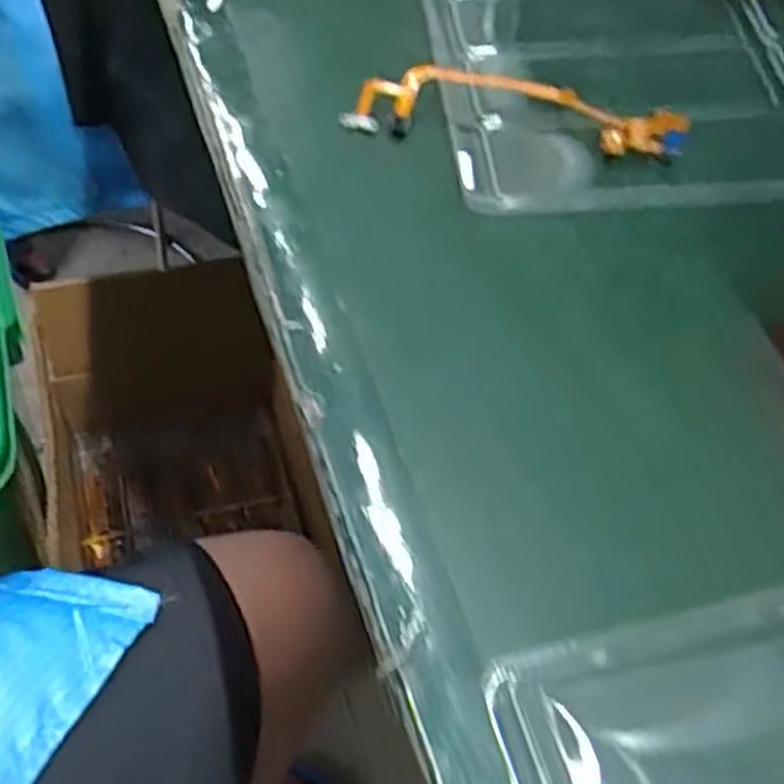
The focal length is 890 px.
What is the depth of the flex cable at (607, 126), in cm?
34.6
